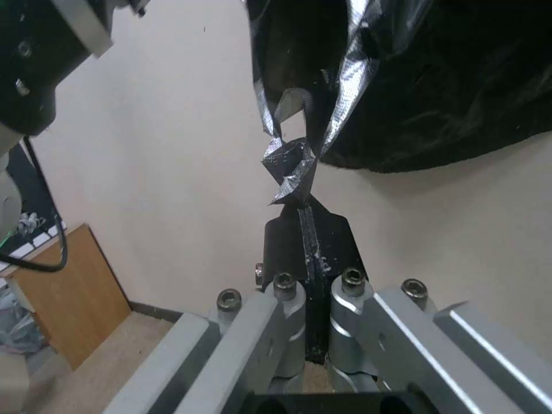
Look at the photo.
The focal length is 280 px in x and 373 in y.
[request] need distance the point at <473, 129> to the point at <316, 226>
Use inches. No need to be exact.
[reply] ~12 inches
[request] Of the point at <316, 226> and the point at <536, 58>, which sits deeper in the scene?
[reply] The point at <536, 58>
[request] Estimate depth: the point at <473, 129>. Use inches. No need to be exact.
[reply] ~13 inches
